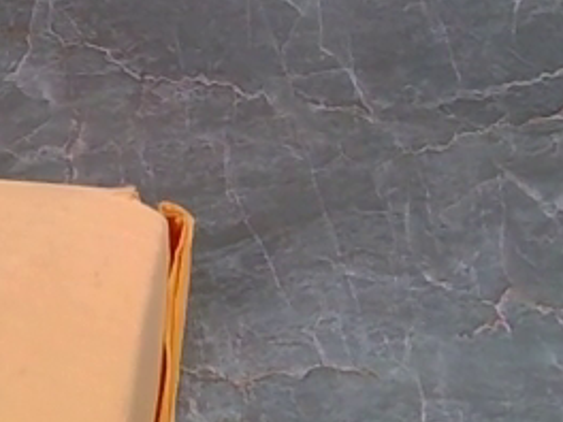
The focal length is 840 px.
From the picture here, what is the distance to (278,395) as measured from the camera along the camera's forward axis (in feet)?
0.664

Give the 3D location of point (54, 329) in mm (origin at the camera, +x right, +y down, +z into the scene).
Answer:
(-24, 13, 87)

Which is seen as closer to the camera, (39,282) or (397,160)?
(39,282)

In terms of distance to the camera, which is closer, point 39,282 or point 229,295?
point 39,282

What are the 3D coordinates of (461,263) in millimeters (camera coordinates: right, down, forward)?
(42, 12, 209)

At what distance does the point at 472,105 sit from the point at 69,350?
14.9cm

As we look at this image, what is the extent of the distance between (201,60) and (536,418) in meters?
0.116

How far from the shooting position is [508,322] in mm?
208

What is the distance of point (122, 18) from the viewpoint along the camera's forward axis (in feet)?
0.678

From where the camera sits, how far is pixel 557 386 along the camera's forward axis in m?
0.208

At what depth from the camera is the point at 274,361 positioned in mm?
203

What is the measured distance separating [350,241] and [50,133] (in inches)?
3.09

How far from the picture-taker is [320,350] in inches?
8.03

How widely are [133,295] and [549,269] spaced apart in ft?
0.463

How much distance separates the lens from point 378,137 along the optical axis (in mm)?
210

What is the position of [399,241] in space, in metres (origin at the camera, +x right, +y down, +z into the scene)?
(0.027, 0.007, 0.208)

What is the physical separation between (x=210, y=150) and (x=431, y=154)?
53mm

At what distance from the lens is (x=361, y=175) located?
20.8cm

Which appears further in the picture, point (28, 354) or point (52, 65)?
point (52, 65)

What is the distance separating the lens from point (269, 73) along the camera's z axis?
0.209 m
